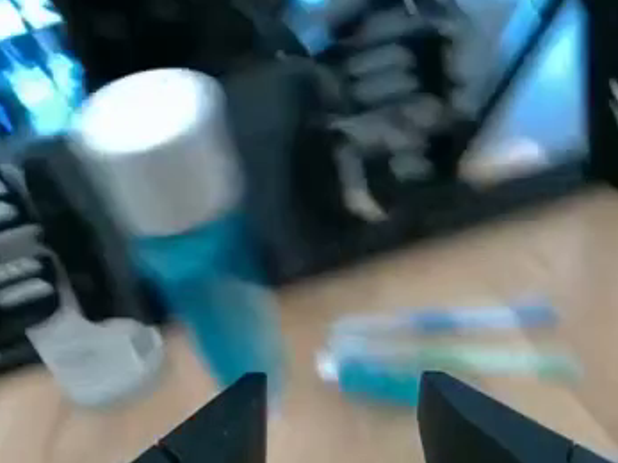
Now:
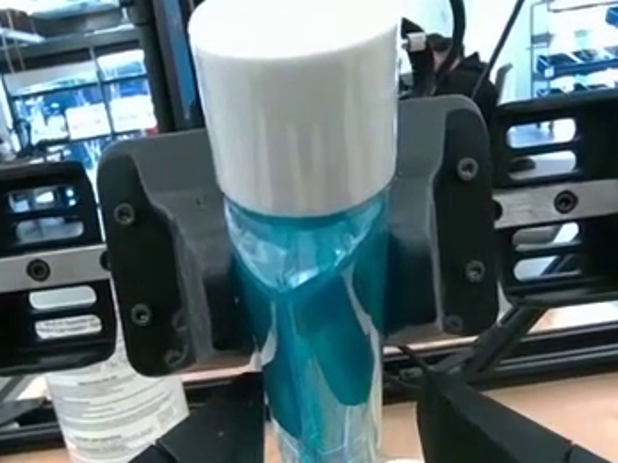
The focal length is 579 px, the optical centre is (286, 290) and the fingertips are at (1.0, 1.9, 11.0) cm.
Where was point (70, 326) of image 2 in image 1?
[24, 290]
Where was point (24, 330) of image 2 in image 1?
out of view
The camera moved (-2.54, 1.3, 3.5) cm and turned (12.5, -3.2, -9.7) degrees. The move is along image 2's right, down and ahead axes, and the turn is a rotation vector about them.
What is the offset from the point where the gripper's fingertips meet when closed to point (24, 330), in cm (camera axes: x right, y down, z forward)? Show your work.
Match in image 1: out of view, so can't triangulate
Depth ≈ 16.6 cm
Right of the camera = (x - centre x) × depth / focal length = (24 - 286) × 16.6 / 579 = -7.5 cm
Down from the camera = (y - centre y) × depth / focal length = (330 - 290) × 16.6 / 579 = 1.1 cm
Offset = (right, down, depth) - fingertips = (-7.5, 1.1, 16.6) - (1.0, 1.9, 11.0) = (-8.5, -0.8, 5.6) cm
Would the fingertips close on that exact spot? no
